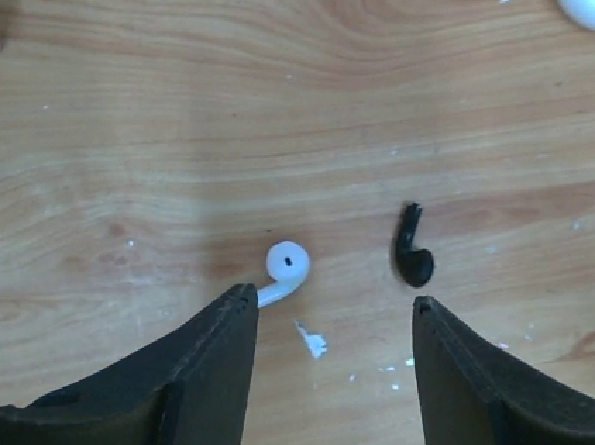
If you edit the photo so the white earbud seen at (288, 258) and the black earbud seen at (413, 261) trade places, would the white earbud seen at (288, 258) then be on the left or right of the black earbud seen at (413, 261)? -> right
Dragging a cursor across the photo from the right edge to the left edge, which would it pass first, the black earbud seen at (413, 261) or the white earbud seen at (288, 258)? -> the black earbud
